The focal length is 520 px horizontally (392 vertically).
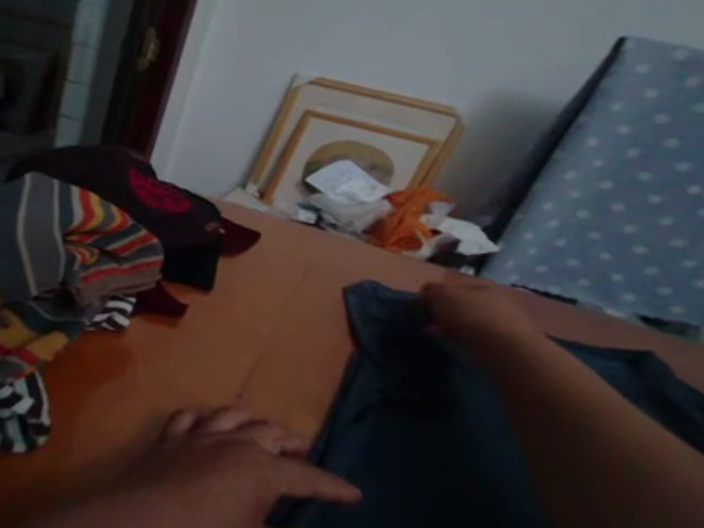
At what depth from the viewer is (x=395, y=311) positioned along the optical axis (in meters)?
0.634

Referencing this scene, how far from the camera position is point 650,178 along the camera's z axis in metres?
1.301

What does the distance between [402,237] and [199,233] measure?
78.2 cm

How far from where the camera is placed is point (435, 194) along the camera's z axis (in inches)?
56.35

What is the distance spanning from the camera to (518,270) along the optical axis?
4.695ft

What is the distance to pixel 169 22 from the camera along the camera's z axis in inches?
42.54

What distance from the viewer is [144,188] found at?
0.507 metres

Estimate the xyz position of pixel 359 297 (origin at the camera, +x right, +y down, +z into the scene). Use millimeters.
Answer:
(5, 48, 650)

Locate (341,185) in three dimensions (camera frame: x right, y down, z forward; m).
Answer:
(-0.028, -0.282, 1.423)

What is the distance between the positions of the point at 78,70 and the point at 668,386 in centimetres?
141.6

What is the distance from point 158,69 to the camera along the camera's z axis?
1.175 metres

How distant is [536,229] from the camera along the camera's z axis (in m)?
1.368

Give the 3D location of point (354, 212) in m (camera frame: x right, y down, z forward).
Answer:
(0.005, -0.180, 1.382)

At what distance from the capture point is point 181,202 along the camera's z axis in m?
0.550
